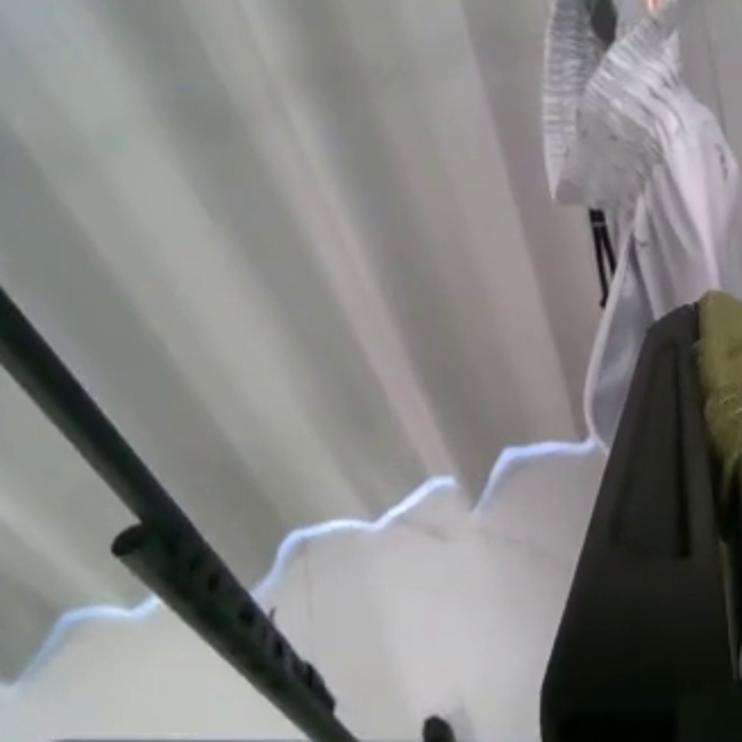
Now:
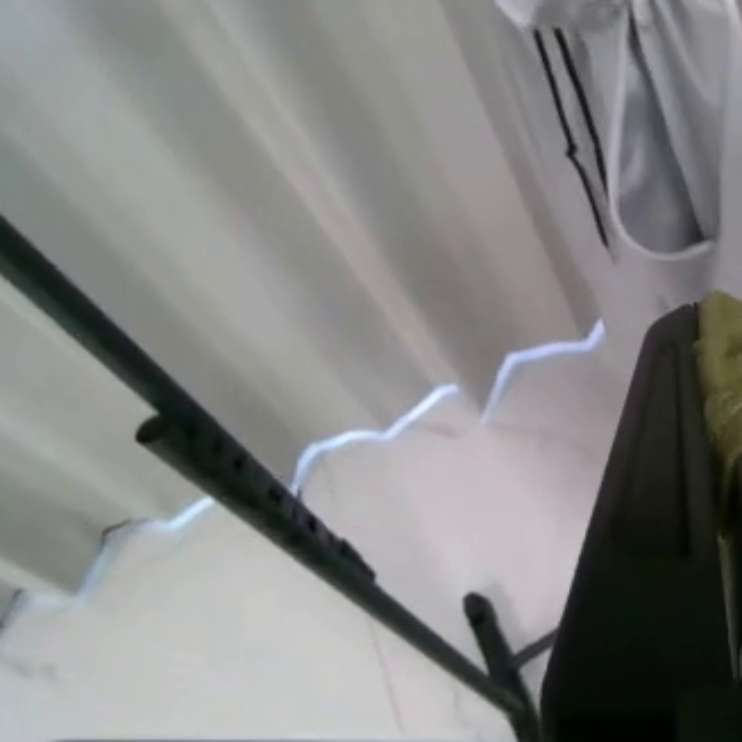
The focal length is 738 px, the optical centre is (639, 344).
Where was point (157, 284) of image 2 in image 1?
[172, 352]
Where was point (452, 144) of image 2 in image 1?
[487, 251]
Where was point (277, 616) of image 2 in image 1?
[225, 710]
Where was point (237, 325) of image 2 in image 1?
[243, 400]
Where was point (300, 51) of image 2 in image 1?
[355, 149]
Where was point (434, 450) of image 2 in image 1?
[419, 550]
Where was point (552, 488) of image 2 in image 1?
[534, 610]
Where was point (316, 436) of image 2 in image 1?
[302, 521]
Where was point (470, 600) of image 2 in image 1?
[431, 723]
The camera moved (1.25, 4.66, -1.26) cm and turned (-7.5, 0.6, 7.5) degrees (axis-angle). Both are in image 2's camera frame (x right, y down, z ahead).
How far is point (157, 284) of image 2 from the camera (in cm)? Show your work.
In image 1: (172, 352)
Lens distortion: small
Corrected for the turn = (172, 352) rotated by (7.5, -0.6, -7.5) degrees = (159, 317)
Parallax in y = 317 - 284 = 33 px
Pixels from centre = 317 - 344 = -27 px
Depth = (focal length × move down - pixels from centre × move ahead) / parallax = (738 × 4.66 - (-27) × (-1.26)) / 33 = (3439.08 - 34.02) / 33 = 3405.06 / 33 = 103.2 cm
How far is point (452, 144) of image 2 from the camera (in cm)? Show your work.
In image 1: (487, 251)
Lens distortion: small
Corrected for the turn = (487, 251) rotated by (7.5, -0.6, -7.5) degrees = (458, 173)
Parallax in y = 173 - 144 = 29 px
Pixels from centre = 173 - 344 = -171 px
Depth = (focal length × move down - pixels from centre × move ahead) / parallax = (738 × 4.66 - (-171) × (-1.26)) / 29 = (3439.08 - 215.46) / 29 = 3223.62 / 29 = 111.2 cm
